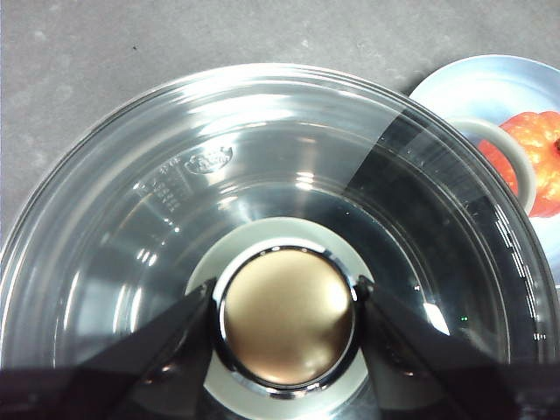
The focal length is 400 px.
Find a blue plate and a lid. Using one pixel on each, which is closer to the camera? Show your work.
Blue plate: pixel (493, 87), depth ≈ 36.5 cm
Lid: pixel (226, 150), depth ≈ 18.6 cm
Comparison: 18.6 < 36.5
Closer to the camera: lid
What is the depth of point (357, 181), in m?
0.20
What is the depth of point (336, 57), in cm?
37.7
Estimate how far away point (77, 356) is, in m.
0.16
